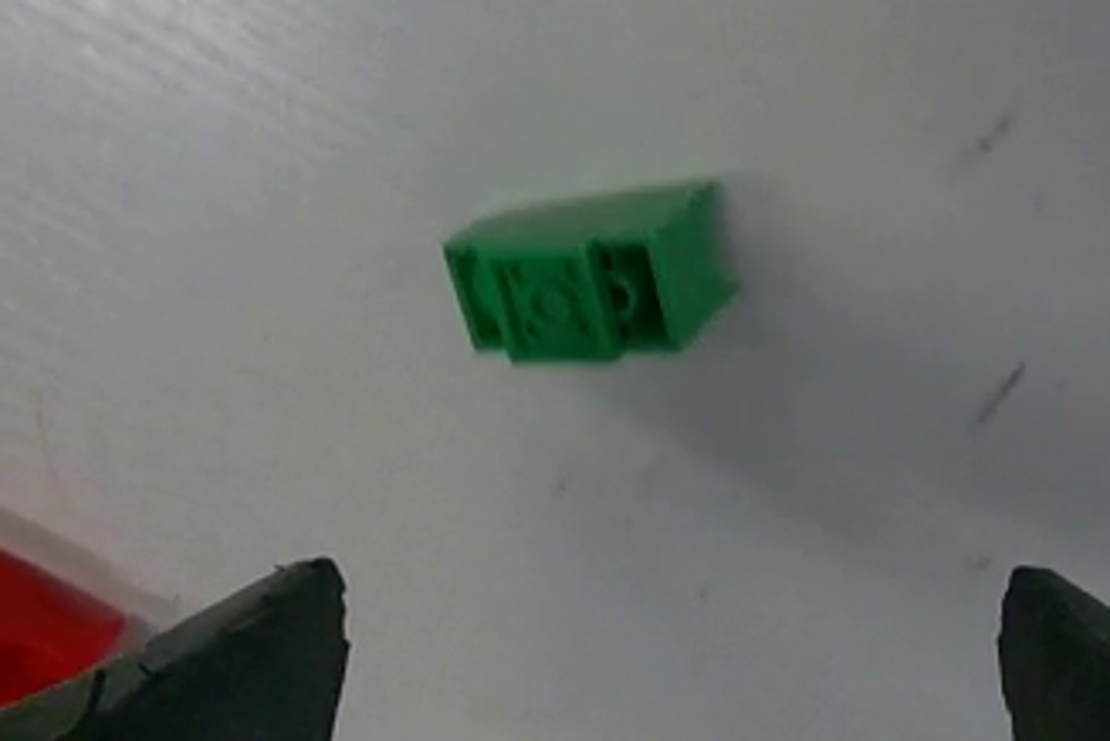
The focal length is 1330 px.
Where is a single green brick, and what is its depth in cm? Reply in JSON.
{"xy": [590, 268], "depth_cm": 16.2}
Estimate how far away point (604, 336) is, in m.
0.166
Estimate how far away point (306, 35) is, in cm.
16.9
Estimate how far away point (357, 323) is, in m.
0.187
